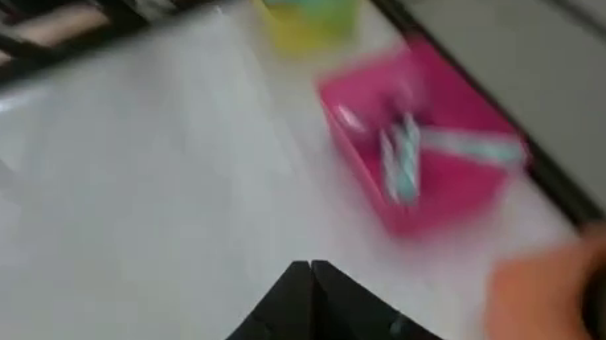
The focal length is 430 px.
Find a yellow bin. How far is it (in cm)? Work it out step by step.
Location: (310, 21)
Opposite edges: (257, 9), (357, 9)
Apparent size = 357 - 257 = 100 px
Real size: about 12.9 cm
Depth = focal length * real size / apparent size = 430 * 12.9 / 100 = 55.5 cm
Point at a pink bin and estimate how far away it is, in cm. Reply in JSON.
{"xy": [463, 183], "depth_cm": 35.5}
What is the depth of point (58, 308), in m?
0.44
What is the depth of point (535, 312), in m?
0.31
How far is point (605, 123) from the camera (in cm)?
138.2
